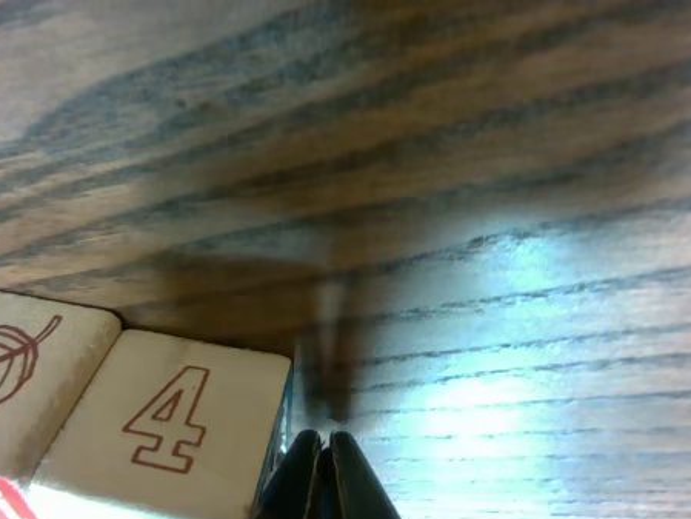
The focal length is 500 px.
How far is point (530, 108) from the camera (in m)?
0.05
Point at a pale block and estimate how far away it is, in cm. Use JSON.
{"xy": [146, 482], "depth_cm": 6.9}
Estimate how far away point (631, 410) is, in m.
0.08
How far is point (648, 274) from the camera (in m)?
0.07
